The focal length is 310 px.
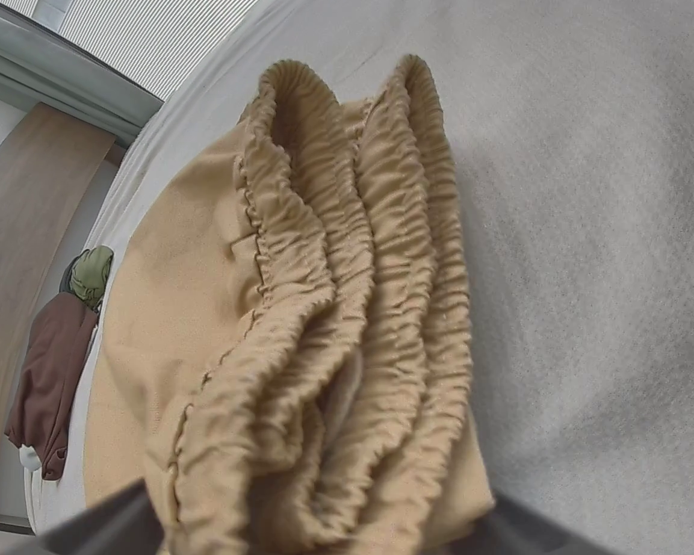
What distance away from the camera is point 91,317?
37.8 cm

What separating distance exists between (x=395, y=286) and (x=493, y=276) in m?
0.029

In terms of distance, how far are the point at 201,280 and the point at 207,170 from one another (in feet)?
0.196

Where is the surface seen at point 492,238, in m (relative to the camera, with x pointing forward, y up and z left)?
(0.088, 0.012, -0.042)

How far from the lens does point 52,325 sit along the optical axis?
15.21 inches

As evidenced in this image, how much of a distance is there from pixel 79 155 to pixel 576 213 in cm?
146.8

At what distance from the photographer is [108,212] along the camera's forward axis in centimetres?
68.6

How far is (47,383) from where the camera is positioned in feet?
1.045

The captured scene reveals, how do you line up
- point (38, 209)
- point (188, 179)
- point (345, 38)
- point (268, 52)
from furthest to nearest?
point (38, 209), point (268, 52), point (345, 38), point (188, 179)

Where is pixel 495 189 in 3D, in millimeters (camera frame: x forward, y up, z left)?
(93, 28, -46)

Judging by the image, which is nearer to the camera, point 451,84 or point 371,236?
point 371,236

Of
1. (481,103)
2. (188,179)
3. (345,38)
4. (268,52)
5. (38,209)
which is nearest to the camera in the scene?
(481,103)

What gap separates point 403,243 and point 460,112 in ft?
0.230

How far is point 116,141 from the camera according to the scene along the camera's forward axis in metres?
1.092

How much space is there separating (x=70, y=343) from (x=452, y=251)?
1.706 feet

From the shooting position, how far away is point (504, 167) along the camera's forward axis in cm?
9.4

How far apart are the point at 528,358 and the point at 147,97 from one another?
1.465 metres

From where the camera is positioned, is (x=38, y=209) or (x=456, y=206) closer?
(x=456, y=206)

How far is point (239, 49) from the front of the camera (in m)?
0.451

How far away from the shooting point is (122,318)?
0.531ft

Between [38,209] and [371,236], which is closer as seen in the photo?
[371,236]

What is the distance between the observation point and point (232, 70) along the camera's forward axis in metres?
0.399

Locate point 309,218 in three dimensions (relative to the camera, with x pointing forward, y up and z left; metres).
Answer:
(0.090, 0.017, 0.011)
